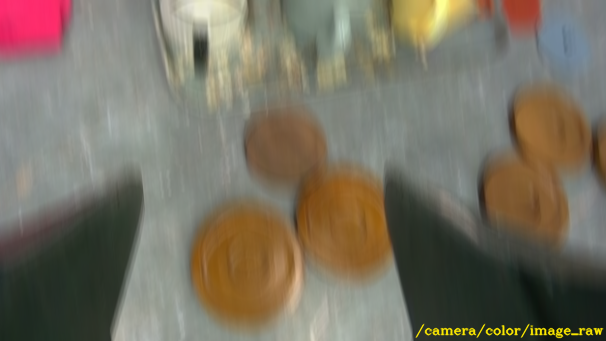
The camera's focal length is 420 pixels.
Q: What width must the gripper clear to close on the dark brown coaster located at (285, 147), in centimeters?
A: Approximately 9.0 centimetres.
